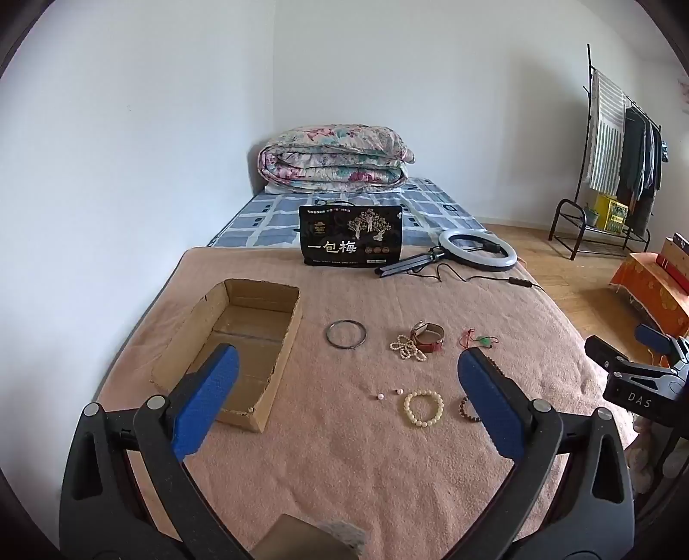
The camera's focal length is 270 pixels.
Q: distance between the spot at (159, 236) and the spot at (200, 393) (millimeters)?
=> Approx. 627mm.
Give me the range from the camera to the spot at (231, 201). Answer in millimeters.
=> Approx. 970mm.
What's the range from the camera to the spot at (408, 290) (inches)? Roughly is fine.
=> Approx. 22in.
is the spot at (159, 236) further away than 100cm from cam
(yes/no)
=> No.
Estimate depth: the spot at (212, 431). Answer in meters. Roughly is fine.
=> Approx. 0.28m.
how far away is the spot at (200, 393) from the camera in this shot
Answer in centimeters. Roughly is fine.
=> Approx. 8cm.
